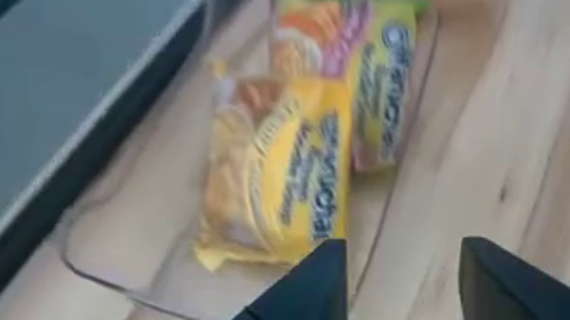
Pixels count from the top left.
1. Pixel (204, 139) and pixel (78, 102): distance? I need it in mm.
Around 1324 mm
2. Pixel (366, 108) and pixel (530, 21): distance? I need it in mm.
Around 215 mm
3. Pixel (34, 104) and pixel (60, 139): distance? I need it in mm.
Around 171 mm
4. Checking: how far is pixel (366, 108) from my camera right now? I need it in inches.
Around 15.8 in
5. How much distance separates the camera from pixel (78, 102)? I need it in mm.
Around 1694 mm
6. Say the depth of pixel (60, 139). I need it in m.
Around 1.626 m
